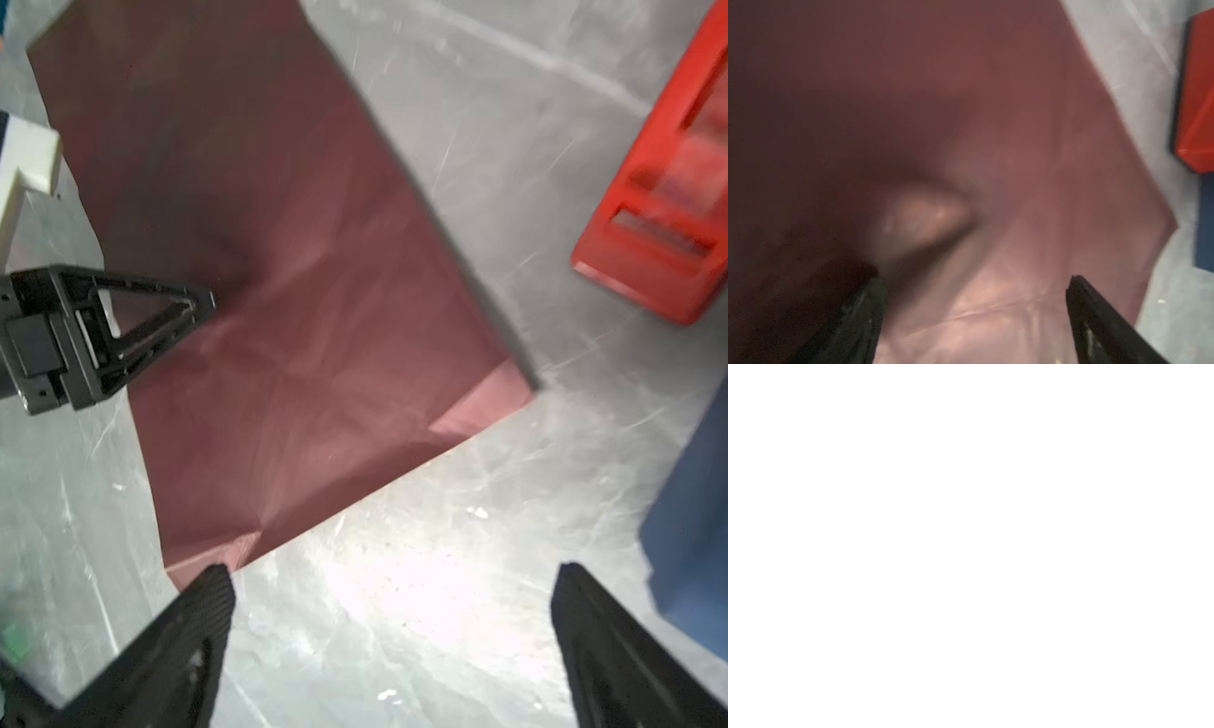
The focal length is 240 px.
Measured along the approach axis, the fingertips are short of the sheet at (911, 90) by 5.5 cm.
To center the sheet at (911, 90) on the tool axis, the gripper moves 3.2 cm left and 6.3 cm up.
